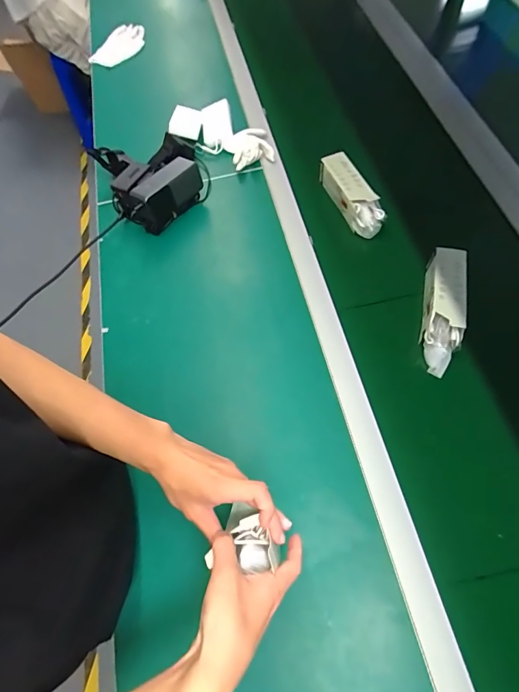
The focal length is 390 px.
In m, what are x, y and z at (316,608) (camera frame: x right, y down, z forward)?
(0.068, 0.312, 0.459)

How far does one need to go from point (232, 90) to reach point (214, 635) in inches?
42.92

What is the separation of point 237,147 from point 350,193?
0.940 ft

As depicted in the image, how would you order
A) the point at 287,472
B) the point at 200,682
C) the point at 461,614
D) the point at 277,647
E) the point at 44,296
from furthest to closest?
the point at 44,296, the point at 461,614, the point at 287,472, the point at 277,647, the point at 200,682

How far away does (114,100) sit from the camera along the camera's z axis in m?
1.051

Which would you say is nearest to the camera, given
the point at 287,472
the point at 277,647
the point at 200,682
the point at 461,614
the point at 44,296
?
the point at 200,682

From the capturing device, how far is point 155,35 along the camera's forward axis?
1.142 meters

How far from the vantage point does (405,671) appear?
423 mm

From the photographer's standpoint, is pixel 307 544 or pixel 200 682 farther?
pixel 307 544

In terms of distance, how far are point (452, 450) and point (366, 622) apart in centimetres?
29.7

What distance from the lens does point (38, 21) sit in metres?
1.573

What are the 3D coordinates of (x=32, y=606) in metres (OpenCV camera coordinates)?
(-0.156, 0.179, 0.265)

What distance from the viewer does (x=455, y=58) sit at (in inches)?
40.30

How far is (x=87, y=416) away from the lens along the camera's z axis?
36.6cm

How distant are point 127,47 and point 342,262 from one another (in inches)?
37.51

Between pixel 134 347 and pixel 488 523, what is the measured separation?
0.641m

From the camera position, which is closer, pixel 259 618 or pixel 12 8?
pixel 259 618

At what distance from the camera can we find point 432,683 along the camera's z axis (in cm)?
41.6

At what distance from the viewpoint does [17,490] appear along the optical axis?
10.08 inches

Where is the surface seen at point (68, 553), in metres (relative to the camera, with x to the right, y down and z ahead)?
(-0.158, 0.172, 0.319)

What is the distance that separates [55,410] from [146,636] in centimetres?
29.9

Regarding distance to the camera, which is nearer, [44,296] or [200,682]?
[200,682]

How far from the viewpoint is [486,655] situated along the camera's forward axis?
58.3cm
